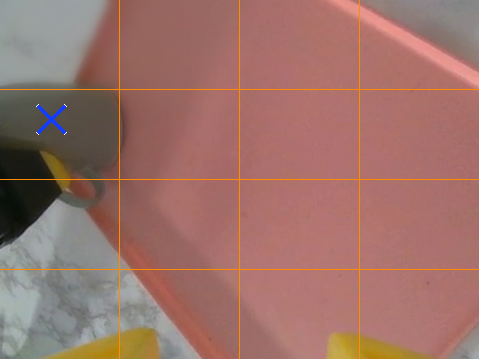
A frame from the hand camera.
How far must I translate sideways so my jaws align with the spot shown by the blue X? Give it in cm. Left by 15.4 centimetres.
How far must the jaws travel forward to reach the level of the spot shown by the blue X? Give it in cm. ~28.3 centimetres.
